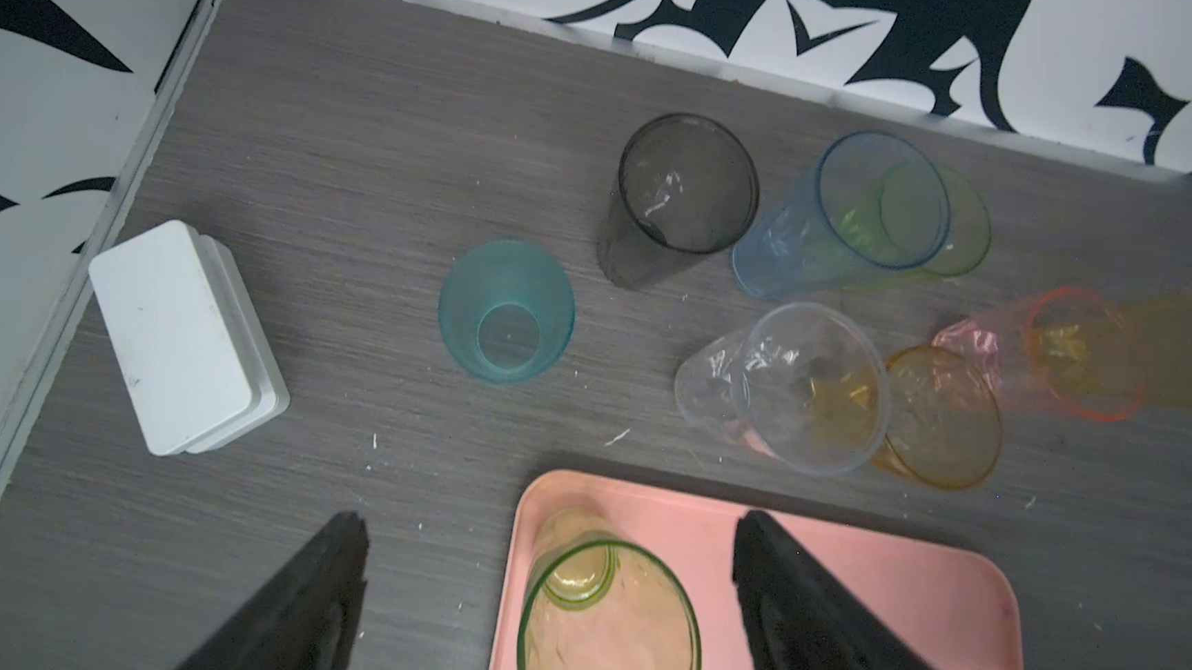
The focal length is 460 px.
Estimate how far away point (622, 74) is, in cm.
44.8
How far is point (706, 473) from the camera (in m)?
0.366
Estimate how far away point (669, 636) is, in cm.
22.9
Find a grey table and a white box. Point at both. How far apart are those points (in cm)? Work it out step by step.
Grey table: at (370, 132), depth ≈ 41.4 cm
White box: at (186, 340), depth ≈ 30.8 cm
Offset across the image ≈ 18.1 cm
Depth offset = 41.4 - 30.8 = 10.6 cm
Total distance = √(offset across the image² + depth offset²) = √(18.1² + 10.6²) = 21.0 cm
